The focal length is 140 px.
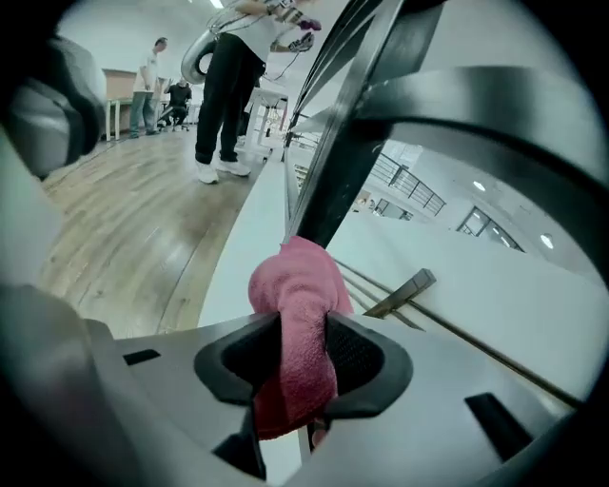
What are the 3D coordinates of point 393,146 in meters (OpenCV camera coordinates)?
(4.278, -4.346, 5.294)

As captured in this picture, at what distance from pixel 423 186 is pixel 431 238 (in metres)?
5.775

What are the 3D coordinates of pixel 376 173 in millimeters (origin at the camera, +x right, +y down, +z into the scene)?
(2828, -2527, 4759)

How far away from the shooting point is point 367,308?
1.815m

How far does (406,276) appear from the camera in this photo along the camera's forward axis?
4.713ft

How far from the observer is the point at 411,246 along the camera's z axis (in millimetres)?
1465

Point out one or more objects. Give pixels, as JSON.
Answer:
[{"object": "pink cloth", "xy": [297, 286]}]

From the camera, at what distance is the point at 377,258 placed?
6.371ft

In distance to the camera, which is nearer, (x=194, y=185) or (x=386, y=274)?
(x=194, y=185)

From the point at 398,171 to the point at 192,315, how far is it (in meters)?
6.506

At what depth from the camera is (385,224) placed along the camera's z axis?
192.4cm

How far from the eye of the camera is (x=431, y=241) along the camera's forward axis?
1.241 meters

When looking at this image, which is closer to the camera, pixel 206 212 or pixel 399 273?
pixel 206 212

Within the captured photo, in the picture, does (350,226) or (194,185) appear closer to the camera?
(194,185)

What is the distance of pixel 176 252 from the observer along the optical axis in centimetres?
40.5

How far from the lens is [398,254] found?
162.4cm

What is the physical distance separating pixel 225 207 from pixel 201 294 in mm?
483

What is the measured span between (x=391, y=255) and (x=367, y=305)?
2.542 feet
